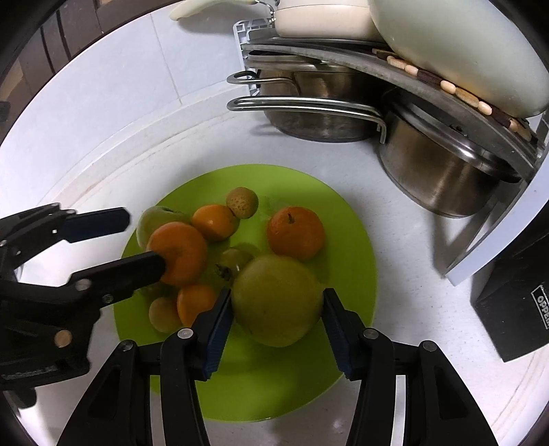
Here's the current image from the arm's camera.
Prompt: please estimate depth for point 417,147
No need to be exact.
Response: Maybe 143 mm.

Prompt: In terms of depth, which comes first from the camera: point 166,239 or point 432,281?
Response: The closer one is point 166,239.

Prompt: In this photo, does point 382,67 lie less than 41 mm from the point the shot was taken from?
Response: no

Prompt: distance camera point 106,320
No need to be exact.
Response: 150 mm from the camera.

